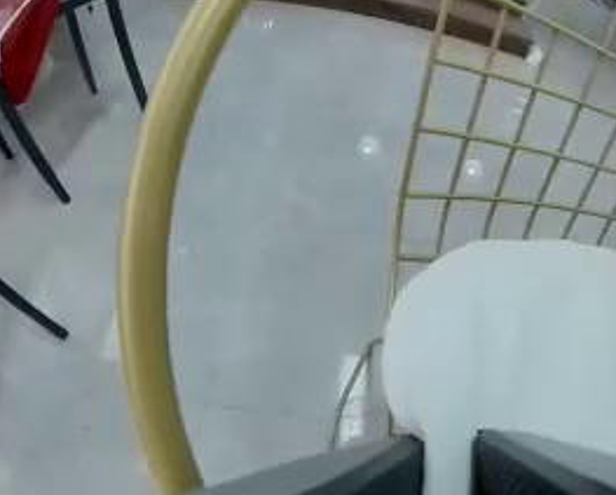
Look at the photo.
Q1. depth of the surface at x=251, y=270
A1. It's about 75.1 cm away.

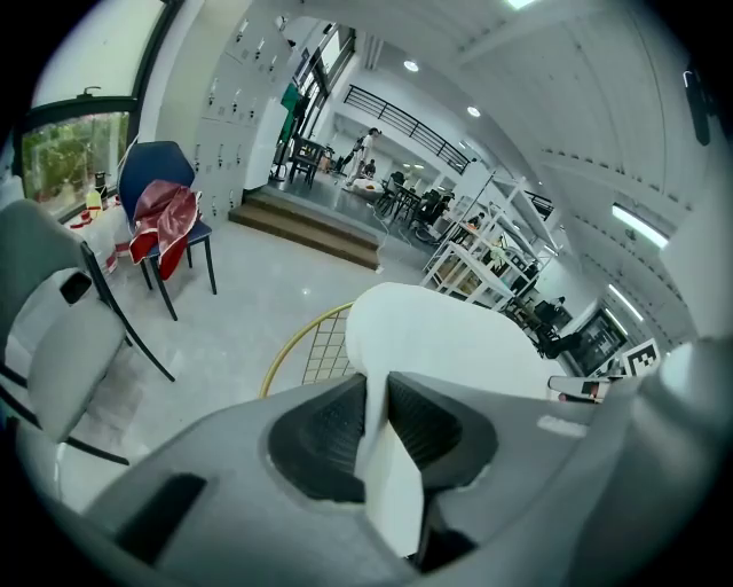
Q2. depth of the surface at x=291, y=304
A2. It's about 114.4 cm away.

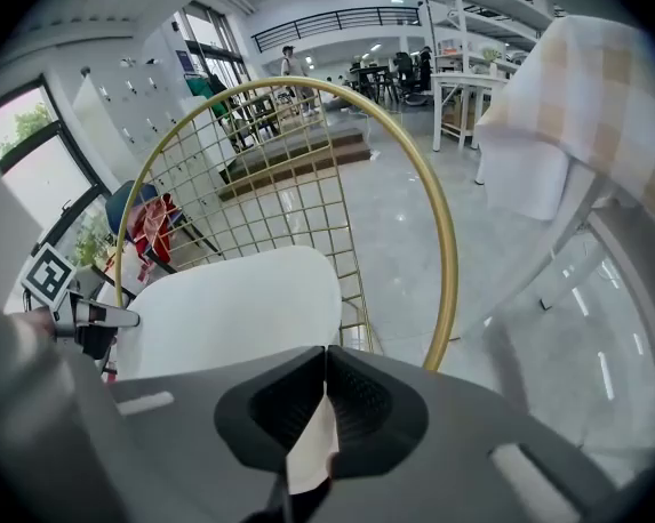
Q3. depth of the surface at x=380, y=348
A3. It's about 57.4 cm away.

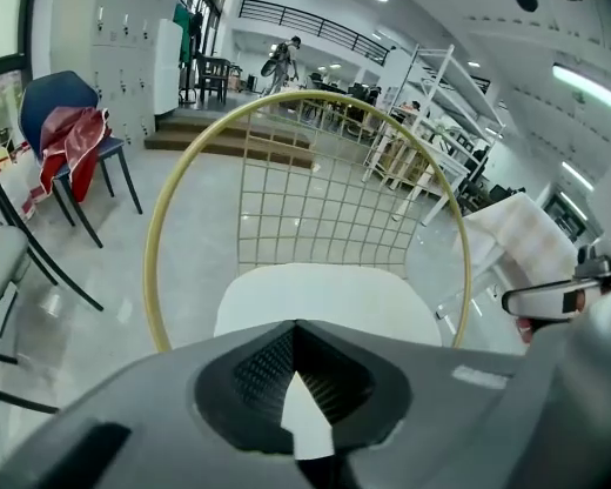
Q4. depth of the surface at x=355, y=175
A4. It's about 215.1 cm away.

